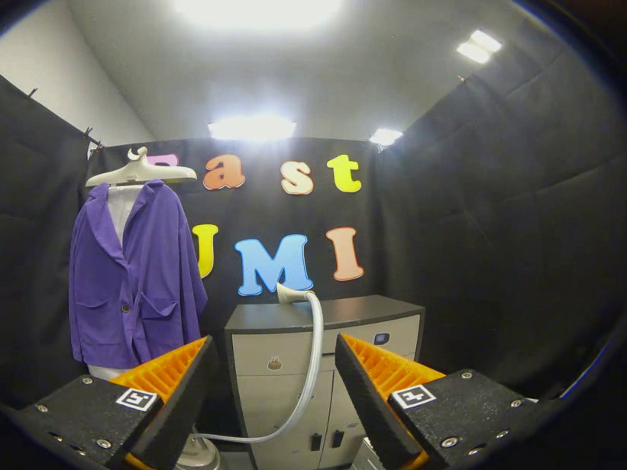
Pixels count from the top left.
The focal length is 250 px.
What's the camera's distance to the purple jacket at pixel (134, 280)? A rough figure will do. Somewhere near 49 centimeters.
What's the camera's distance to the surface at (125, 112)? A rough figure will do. Somewhere near 207 centimeters.
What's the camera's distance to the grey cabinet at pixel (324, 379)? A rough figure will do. Somewhere near 54 centimeters.
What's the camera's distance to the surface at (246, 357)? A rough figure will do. Somewhere near 52 centimeters.
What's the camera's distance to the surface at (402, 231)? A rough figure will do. Somewhere near 117 centimeters.
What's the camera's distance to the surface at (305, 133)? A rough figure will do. Somewhere near 363 centimeters.
